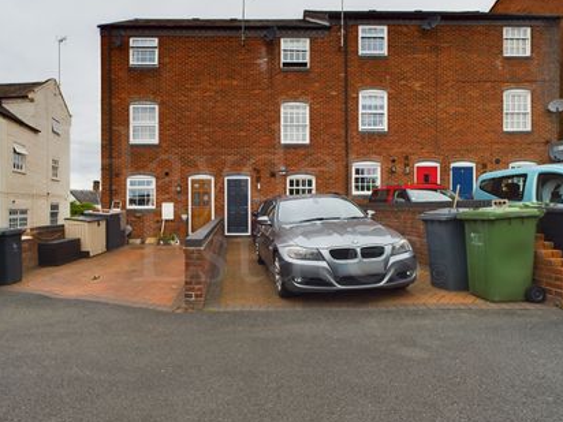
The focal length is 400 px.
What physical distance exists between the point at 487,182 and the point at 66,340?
336 inches

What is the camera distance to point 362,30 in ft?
55.7

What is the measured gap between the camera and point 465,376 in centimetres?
338

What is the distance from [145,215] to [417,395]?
14133 mm

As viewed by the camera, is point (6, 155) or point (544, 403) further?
point (6, 155)

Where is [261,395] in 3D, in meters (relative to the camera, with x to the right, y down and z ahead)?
(-0.16, 1.36, 2.98)

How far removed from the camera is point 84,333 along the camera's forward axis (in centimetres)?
441

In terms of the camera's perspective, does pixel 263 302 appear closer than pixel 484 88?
Yes

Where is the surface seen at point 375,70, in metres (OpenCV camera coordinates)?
(3.75, -5.78, 16.96)

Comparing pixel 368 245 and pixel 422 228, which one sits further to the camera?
pixel 422 228

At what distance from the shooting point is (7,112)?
1880 centimetres

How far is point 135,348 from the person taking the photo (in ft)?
13.0

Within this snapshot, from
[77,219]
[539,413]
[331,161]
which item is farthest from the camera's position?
[331,161]

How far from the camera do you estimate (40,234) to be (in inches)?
366

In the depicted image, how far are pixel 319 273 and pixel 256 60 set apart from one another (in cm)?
1308

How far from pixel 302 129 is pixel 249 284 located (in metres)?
10.8

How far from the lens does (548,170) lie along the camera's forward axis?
24.7 feet

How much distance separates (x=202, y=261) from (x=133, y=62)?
1318 centimetres

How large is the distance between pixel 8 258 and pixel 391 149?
14.0 meters

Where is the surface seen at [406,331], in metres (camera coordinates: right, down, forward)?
(1.33, 1.30, 4.52)

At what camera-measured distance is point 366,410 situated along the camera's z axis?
279 centimetres

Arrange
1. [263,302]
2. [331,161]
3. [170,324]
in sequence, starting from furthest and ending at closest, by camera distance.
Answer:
[331,161] > [263,302] > [170,324]

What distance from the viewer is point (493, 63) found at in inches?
691
